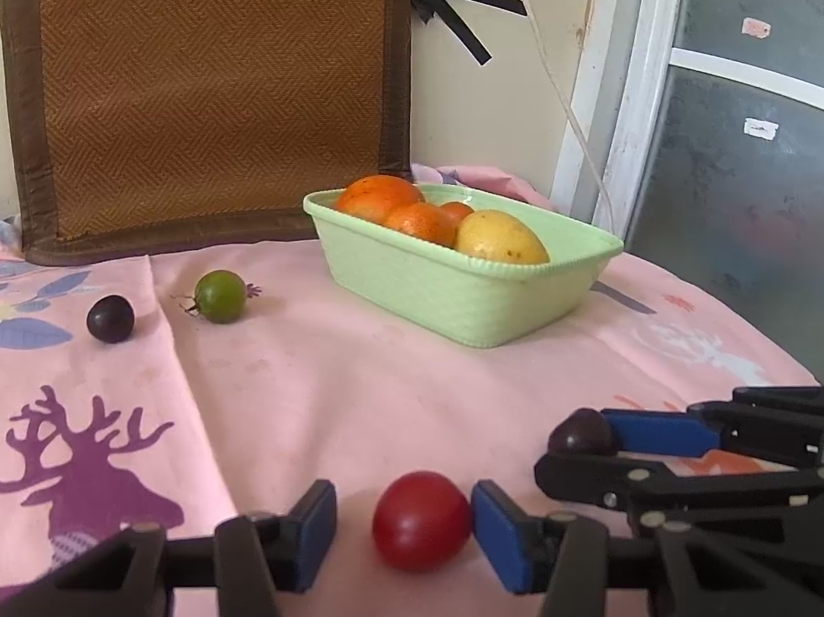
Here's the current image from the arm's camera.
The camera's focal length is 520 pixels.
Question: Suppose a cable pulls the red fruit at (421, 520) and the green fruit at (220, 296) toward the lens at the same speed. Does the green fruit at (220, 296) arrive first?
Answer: no

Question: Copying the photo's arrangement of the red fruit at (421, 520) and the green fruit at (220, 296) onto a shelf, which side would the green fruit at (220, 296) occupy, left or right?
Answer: left

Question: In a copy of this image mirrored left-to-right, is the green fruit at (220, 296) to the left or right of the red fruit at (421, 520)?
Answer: right

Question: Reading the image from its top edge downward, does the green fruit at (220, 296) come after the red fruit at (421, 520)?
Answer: no

